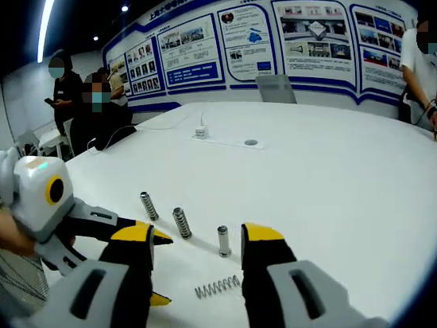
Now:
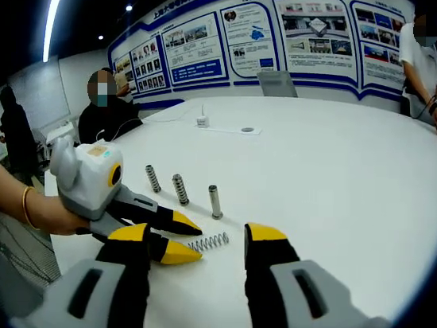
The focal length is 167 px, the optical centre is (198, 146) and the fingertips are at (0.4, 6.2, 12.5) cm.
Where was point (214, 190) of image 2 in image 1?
[224, 233]
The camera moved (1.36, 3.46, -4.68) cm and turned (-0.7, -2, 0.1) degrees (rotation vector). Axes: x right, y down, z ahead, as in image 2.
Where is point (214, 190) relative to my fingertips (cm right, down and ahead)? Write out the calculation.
Same point in image 1: (224, 233)
Lens distortion: too large to triangulate
Estimated depth ≈ 21.2 cm
Right of the camera = (x - centre x) * depth / focal length = (214 - 198) * 21.2 / 167 = 2.0 cm
Down from the camera = (y - centre y) * depth / focal length = (190 - 146) * 21.2 / 167 = 5.6 cm
Offset = (right, down, depth) - fingertips = (2.0, 5.6, 21.2) - (0.4, 6.2, 12.5) = (1.6, -0.6, 8.7) cm
Is that point where the fingertips would close? no
